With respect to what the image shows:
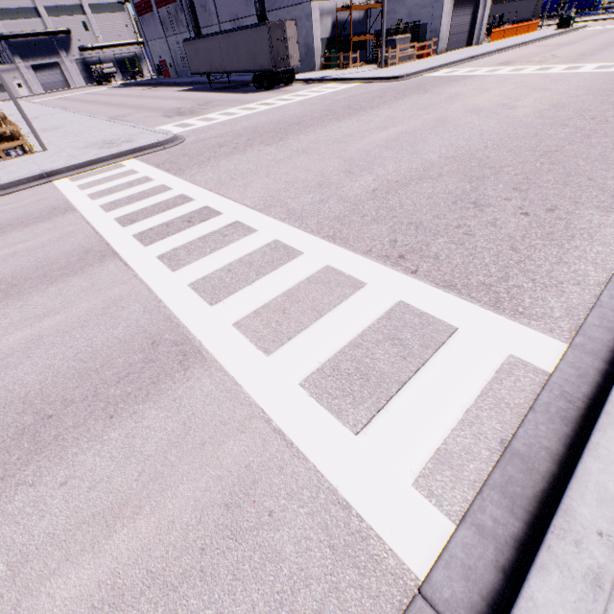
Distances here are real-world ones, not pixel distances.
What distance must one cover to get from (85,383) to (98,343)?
2.23ft

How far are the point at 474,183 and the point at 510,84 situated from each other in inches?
525

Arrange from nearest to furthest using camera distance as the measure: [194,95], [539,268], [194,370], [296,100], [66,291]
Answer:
[194,370] < [539,268] < [66,291] < [296,100] < [194,95]

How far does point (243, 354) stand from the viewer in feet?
12.4

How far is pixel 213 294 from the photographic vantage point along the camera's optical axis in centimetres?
479

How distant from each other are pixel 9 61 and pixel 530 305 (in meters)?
106

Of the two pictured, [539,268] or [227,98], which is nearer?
[539,268]

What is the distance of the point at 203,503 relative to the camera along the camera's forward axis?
2.58 metres

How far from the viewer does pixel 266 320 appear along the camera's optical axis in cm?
419

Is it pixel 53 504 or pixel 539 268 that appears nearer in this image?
pixel 53 504

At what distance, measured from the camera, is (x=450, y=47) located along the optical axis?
98.9ft

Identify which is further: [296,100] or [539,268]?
[296,100]

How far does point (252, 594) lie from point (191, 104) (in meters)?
28.8

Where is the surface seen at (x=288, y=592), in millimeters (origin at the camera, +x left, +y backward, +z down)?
(128, -2105, 1957)

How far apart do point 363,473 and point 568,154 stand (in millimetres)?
9230

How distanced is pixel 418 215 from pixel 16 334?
701 centimetres

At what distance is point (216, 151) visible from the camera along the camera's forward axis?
11.6m

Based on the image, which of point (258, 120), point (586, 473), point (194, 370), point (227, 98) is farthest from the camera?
point (227, 98)

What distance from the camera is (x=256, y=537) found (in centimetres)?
236

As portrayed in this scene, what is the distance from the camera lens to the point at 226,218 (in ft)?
22.6

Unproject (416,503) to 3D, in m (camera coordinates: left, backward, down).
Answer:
(-0.86, -2.42, 1.54)

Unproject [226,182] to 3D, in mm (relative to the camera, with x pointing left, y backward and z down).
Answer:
(2273, -8711, -3525)

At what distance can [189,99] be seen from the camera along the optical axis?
26.0 meters
